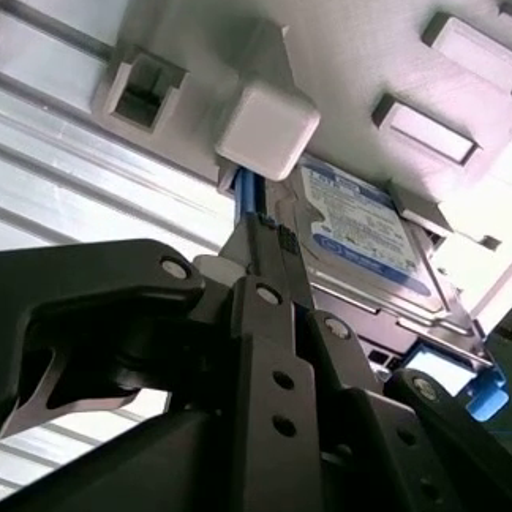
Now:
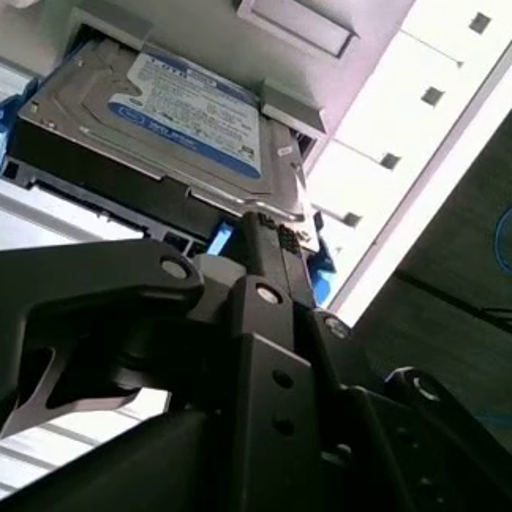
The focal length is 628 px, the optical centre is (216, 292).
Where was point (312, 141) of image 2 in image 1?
[441, 238]
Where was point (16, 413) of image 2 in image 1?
on the gripper
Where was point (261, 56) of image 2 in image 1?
[391, 159]
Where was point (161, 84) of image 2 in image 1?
[329, 201]
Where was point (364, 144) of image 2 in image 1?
[471, 230]
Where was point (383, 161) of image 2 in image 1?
[483, 242]
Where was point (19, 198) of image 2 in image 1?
hidden
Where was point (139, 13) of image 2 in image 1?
hidden
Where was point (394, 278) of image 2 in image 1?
hidden
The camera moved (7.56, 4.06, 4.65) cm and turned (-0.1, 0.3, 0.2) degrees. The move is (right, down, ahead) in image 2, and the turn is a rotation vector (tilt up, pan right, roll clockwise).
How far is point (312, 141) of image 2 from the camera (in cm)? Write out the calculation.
Same point in image 1: (441, 238)
Lens distortion: small
Without the rotation = (441, 238) rotated by (0.1, -0.3, -0.2) degrees = (437, 236)
Shift in x = 437 - 312 = 125 px
Pixels from centre = 437 - 216 = 221 px
Depth = (focal length × move right - pixels from centre × move ahead) / shift = (628 × 7.56 - 221 × 4.65) / 125 = (4747.68 - 1027.65) / 125 = 3720.03 / 125 = 29.8 cm
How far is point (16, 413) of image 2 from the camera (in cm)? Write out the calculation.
Same point in image 1: it moves with the camera, so can't triangulate
Depth by eye ≈ 9.5 cm
